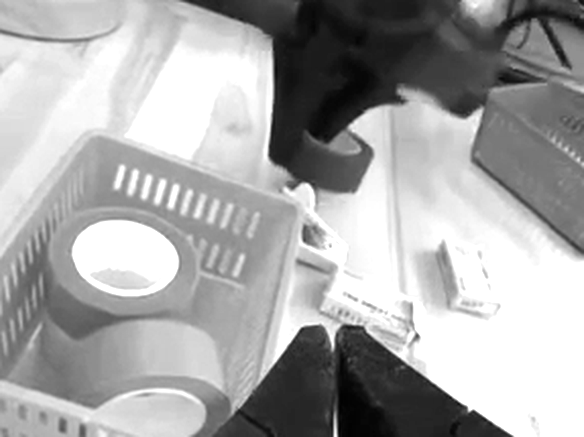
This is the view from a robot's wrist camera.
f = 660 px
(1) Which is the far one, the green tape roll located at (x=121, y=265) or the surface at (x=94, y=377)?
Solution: The green tape roll located at (x=121, y=265).
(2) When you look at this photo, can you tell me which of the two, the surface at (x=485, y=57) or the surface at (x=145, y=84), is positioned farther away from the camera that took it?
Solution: The surface at (x=145, y=84).
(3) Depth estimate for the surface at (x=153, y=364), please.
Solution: 0.220 m.
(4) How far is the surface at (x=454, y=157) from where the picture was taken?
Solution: 0.538 m.
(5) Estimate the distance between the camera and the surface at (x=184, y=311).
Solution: 0.272 m.
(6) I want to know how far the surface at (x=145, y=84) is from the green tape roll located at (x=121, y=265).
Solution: 0.232 m.
